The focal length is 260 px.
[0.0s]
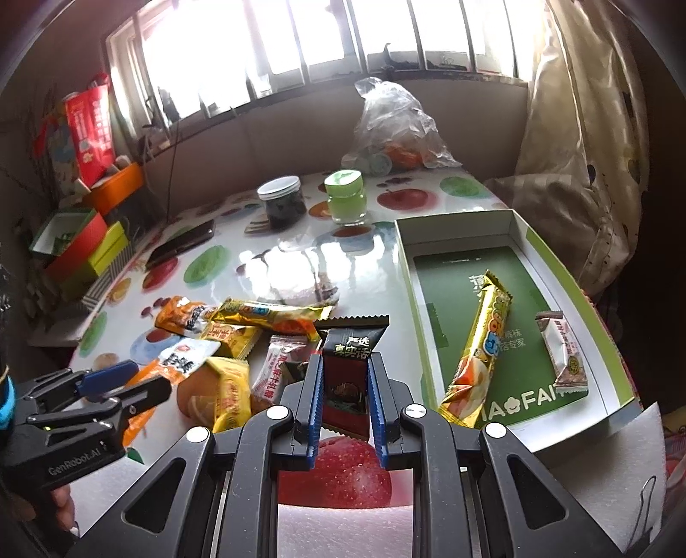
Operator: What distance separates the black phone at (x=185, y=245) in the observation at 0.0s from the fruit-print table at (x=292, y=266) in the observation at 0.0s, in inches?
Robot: 10.4
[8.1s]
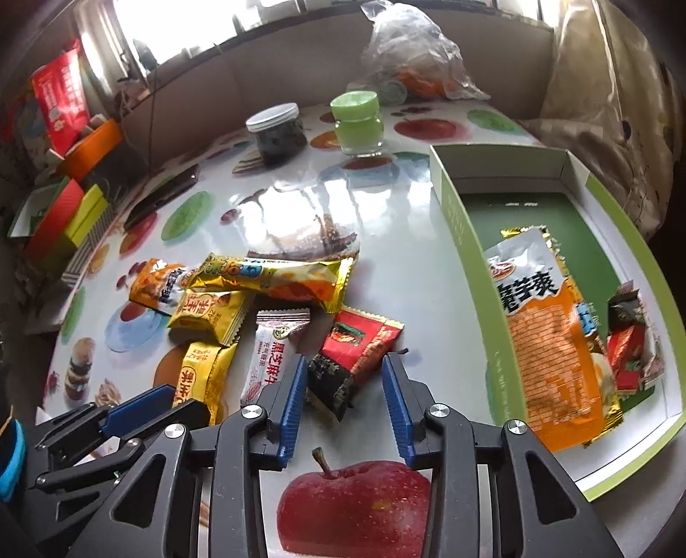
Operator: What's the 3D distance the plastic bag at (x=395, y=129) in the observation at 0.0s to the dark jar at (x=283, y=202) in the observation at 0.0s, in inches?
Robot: 9.8
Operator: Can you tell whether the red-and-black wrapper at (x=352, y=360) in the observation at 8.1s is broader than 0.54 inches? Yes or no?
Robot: yes
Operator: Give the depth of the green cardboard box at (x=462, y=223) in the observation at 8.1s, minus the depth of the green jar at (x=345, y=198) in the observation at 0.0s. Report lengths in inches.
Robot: -7.9
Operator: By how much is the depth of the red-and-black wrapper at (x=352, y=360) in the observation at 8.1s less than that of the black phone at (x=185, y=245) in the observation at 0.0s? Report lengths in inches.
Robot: 11.8
